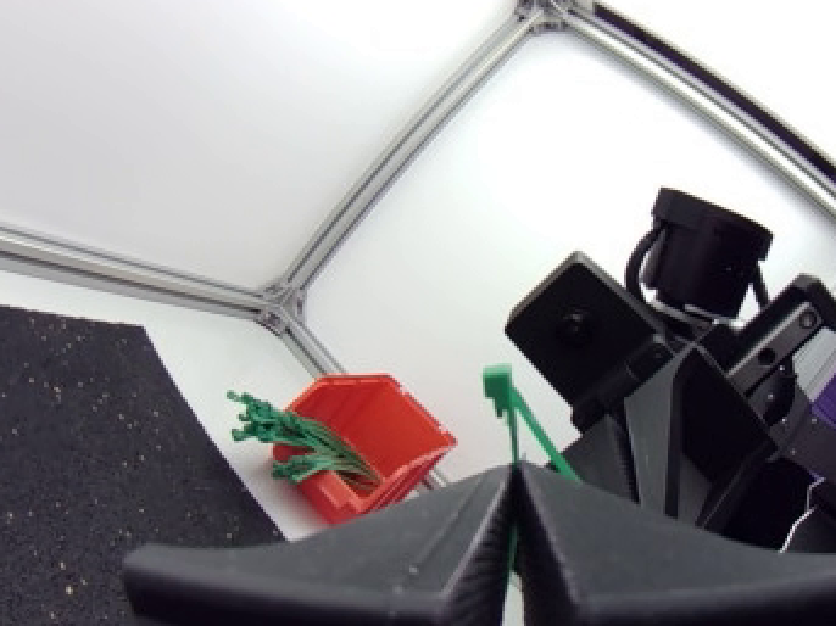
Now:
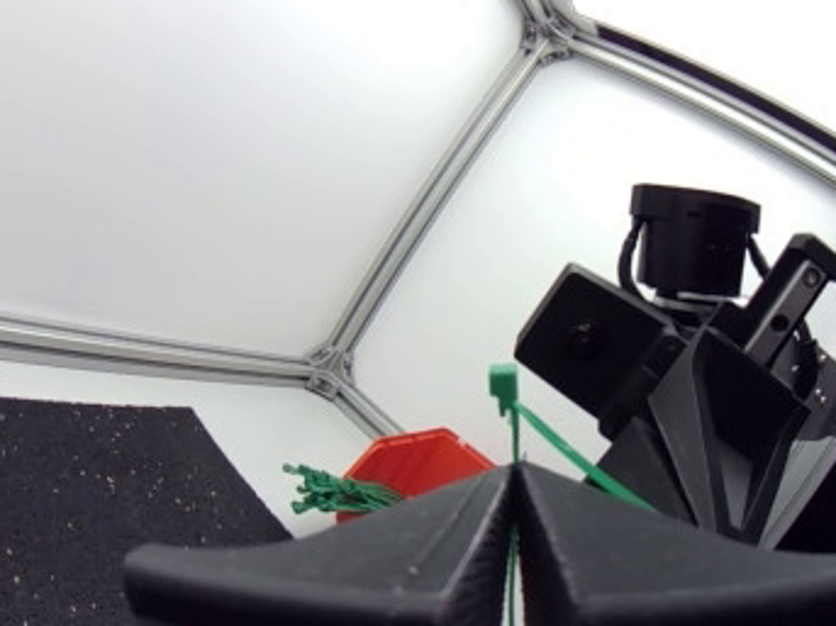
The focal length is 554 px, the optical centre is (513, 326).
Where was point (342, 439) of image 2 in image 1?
[286, 374]
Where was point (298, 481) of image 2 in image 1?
[240, 409]
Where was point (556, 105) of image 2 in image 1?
[543, 75]
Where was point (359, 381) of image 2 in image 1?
[309, 319]
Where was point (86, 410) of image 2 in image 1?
[41, 318]
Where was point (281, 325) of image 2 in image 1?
[240, 256]
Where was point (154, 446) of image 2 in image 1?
[103, 361]
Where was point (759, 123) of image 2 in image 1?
[740, 122]
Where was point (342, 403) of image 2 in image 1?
[289, 338]
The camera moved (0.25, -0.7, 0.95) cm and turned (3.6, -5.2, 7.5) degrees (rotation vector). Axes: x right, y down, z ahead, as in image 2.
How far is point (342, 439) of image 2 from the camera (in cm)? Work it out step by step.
Same point in image 1: (286, 374)
Lens distortion: too large to triangulate
Depth ≈ 82.7 cm
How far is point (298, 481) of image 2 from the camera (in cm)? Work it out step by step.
Same point in image 1: (240, 409)
Lens distortion: too large to triangulate
Depth ≈ 64.0 cm
